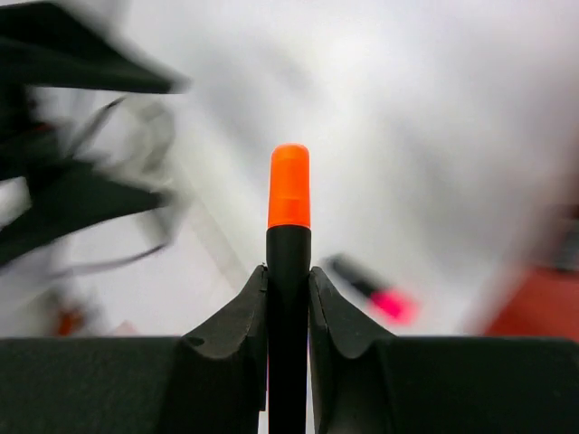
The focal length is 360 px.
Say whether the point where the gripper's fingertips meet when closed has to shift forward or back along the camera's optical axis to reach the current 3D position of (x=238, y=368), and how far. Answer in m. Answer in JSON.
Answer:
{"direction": "back", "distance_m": 0.102}

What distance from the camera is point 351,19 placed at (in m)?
0.356

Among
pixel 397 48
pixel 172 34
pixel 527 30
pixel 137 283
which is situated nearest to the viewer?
pixel 527 30

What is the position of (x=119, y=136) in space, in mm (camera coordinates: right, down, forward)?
(-330, -160, 662)

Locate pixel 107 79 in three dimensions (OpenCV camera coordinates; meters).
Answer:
(-0.104, -0.079, 0.194)

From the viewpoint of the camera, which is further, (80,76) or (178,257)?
(178,257)

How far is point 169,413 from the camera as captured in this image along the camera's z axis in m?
0.032

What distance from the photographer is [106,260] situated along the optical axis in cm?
76.3

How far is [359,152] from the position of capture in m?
0.369

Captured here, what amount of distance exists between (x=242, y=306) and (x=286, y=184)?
56mm

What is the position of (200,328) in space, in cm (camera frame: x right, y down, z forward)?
(-2.3, 2.5, 8.4)

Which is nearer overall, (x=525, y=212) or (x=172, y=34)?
(x=525, y=212)

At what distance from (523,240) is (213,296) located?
0.419 m

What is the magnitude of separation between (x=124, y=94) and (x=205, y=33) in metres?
0.244

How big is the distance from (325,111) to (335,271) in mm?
177

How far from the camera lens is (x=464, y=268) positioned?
318mm

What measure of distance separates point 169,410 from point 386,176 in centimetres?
34.4

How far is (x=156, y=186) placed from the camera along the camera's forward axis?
0.613 meters

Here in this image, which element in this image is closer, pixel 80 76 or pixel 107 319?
pixel 80 76

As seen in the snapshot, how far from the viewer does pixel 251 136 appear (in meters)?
0.463

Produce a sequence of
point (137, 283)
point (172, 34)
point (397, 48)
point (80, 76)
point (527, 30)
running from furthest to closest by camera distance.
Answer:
point (137, 283) > point (172, 34) > point (397, 48) > point (527, 30) > point (80, 76)

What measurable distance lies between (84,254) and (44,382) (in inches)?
36.35

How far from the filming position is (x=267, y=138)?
0.445 m

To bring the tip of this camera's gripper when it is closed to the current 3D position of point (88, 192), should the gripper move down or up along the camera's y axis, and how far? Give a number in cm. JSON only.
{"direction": "up", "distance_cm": 4.3}

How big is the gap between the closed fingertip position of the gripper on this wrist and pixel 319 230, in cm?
26.6

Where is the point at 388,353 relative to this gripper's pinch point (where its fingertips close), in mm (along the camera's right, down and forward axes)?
(12, -9, -115)

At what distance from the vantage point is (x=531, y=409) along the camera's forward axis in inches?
1.18
